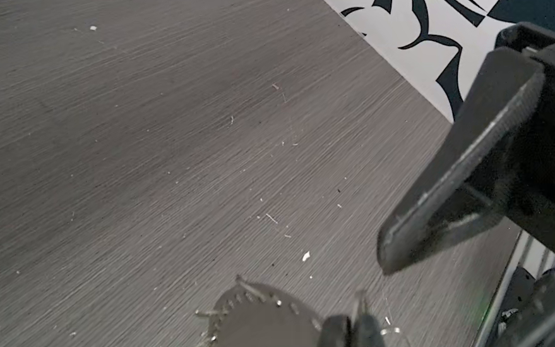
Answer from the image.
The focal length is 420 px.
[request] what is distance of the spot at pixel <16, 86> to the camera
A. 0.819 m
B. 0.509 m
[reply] B
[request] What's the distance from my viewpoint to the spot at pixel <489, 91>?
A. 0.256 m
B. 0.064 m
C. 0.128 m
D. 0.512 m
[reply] C
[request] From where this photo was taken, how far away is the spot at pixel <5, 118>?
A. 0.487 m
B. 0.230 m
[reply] A
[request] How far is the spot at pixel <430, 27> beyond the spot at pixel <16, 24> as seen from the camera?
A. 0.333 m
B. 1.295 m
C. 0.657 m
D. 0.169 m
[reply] D
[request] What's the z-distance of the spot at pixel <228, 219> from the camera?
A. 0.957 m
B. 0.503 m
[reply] B
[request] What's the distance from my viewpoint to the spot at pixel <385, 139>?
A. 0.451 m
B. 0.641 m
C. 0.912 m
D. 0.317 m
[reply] B
